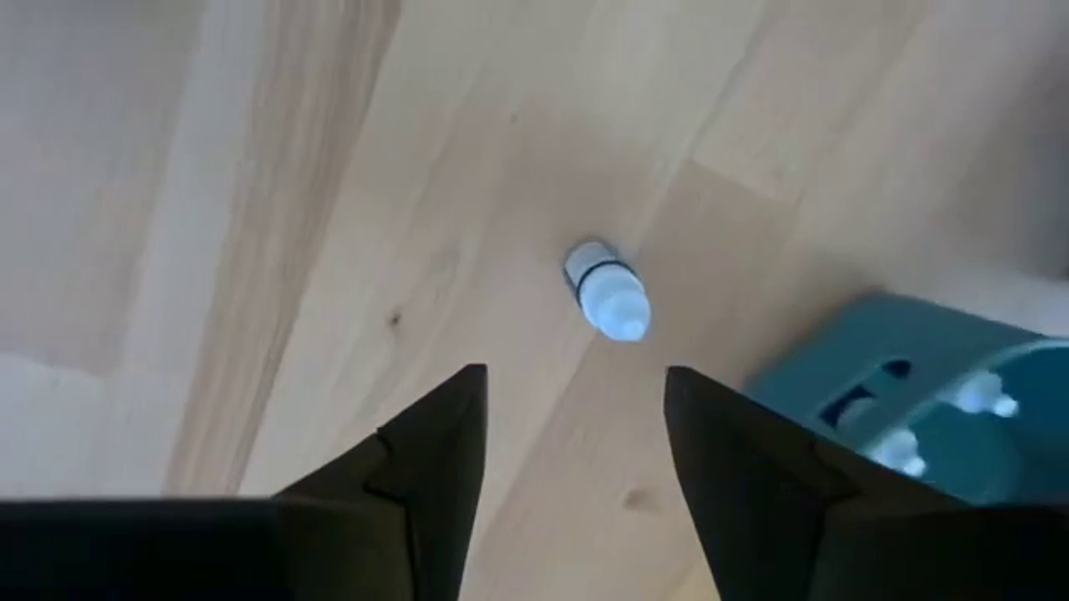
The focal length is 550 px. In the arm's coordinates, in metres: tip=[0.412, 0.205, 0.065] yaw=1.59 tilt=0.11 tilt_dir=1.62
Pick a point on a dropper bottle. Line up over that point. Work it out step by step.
Dropper bottle: at (605, 292)
Where the gripper would land: (539, 277)
Error right in the image ~ 0.013 m
Error up in the image ~ 0.007 m (measured in the arm's xy plane; from this camera angle, the point appears below the landing spot)
Image right, in the arm's axes = (cos(yaw), sin(yaw)) = (cos(1.59), sin(1.59)) = (-0.019, 1.000)
Image up, in the arm's axes = (-sin(yaw), cos(yaw)) = (-1.000, -0.019)
Move = error right * image right + error up * image up = 0.013 * (-0.019, 1.000) + 0.007 * (-1.000, -0.019) = (-0.007, 0.013) m
Goal = tip + move = (0.412, 0.205) + (-0.007, 0.013) = (0.405, 0.218) m
Length of the move = sqrt((-0.007)**2 + 0.013**2) = 0.015 m
Lined up already (within 0.02 m)? 0.015 < 0.02, so yes
